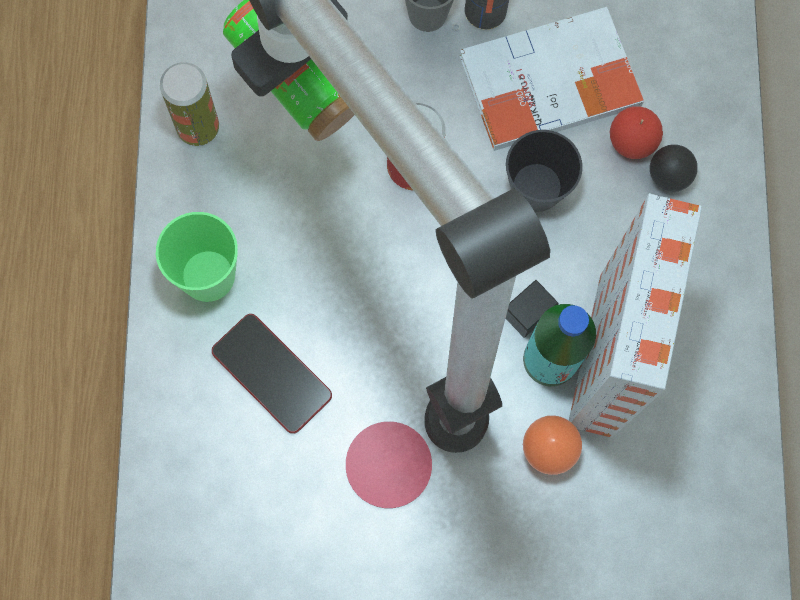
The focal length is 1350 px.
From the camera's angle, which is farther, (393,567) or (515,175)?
(515,175)

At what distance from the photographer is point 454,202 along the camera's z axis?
949 mm

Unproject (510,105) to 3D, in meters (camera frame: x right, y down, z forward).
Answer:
(0.135, -0.237, 1.650)

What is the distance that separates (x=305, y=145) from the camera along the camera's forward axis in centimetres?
165.2

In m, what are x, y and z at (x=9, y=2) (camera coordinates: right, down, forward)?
(-0.745, -0.568, 2.582)

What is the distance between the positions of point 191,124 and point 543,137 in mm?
412

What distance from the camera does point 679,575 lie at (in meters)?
1.530

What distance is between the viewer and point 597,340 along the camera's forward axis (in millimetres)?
1468

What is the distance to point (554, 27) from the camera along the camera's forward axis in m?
1.677

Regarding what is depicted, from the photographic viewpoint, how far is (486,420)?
5.039 feet

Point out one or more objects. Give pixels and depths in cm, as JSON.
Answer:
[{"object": "box", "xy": [636, 317], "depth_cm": 129.3}, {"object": "book", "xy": [550, 77], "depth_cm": 166.0}]

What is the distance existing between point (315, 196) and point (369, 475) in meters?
0.344

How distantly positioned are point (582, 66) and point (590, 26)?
5.5 cm

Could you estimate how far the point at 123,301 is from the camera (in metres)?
2.438

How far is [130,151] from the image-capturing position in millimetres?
2510

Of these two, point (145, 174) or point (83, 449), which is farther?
point (83, 449)

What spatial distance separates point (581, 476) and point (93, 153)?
4.322ft

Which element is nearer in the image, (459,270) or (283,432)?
(459,270)
